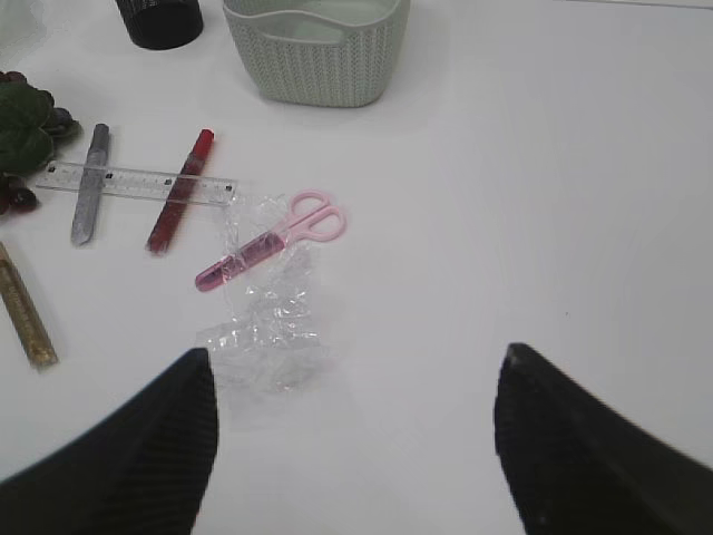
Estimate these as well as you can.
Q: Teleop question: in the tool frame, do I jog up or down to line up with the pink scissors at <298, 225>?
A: down
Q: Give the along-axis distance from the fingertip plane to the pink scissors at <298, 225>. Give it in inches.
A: 11.5
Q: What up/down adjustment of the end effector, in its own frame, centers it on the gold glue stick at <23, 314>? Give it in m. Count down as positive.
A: 0.121
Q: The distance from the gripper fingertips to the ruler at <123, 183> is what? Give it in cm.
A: 37.9
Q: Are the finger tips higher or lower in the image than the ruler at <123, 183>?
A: lower
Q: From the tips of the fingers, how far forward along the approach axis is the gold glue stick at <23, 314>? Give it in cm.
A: 22.5
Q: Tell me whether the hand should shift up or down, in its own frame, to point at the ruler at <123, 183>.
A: down
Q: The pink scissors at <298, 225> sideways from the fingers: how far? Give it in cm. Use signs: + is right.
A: -3.8
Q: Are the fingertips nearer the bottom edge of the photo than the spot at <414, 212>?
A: yes
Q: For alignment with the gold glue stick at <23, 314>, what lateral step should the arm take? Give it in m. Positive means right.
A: -0.217
